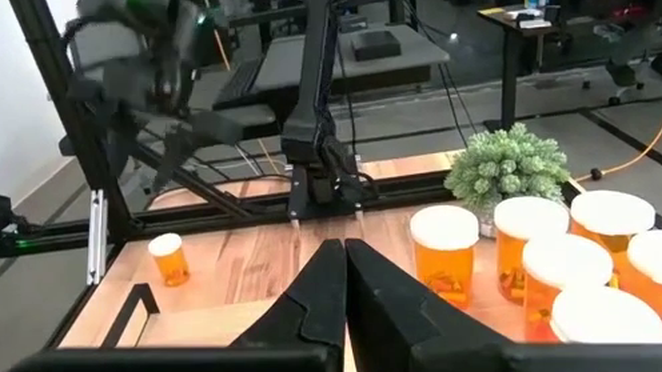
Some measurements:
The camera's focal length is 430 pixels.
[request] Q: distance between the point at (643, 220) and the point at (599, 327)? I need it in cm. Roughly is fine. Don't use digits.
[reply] Eleven centimetres
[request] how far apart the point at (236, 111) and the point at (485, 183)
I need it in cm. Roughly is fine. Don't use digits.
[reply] Seventy-six centimetres
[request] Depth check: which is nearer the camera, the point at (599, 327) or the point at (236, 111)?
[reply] The point at (599, 327)
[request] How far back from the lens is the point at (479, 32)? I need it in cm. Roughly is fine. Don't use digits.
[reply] Three hundred forty-eight centimetres
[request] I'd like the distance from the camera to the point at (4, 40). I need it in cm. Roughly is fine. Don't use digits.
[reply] Two hundred seventy-three centimetres
